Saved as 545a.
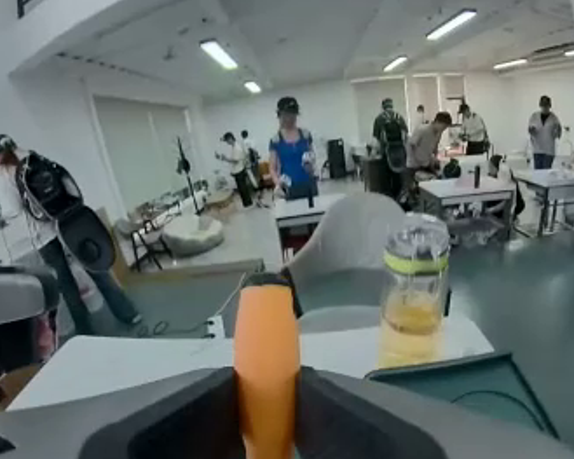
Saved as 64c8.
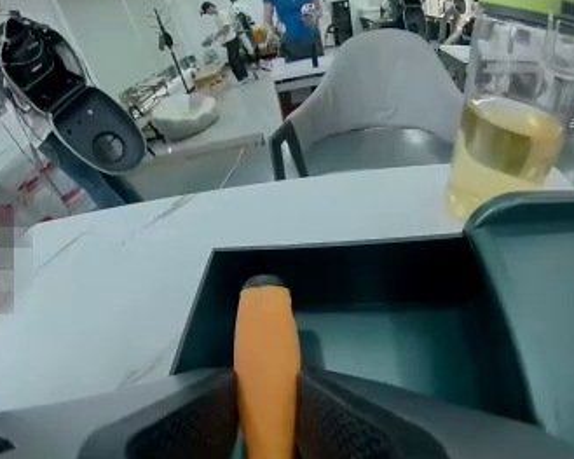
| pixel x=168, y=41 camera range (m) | 3.5 |
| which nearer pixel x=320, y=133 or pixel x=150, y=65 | pixel x=320, y=133 |
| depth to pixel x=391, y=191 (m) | 0.2 |
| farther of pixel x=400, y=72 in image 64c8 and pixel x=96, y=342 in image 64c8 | pixel x=400, y=72 in image 64c8 |
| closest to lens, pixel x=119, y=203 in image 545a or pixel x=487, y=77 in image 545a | pixel x=119, y=203 in image 545a |
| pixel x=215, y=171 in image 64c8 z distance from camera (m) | 1.8 |
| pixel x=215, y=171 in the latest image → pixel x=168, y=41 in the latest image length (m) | 3.4 |
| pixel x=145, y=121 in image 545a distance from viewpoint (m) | 4.1 |
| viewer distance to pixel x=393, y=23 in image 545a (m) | 3.1 |
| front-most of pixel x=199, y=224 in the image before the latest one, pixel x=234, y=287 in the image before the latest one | pixel x=234, y=287 in the image before the latest one |
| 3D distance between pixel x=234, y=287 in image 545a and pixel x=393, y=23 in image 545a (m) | 4.0 |
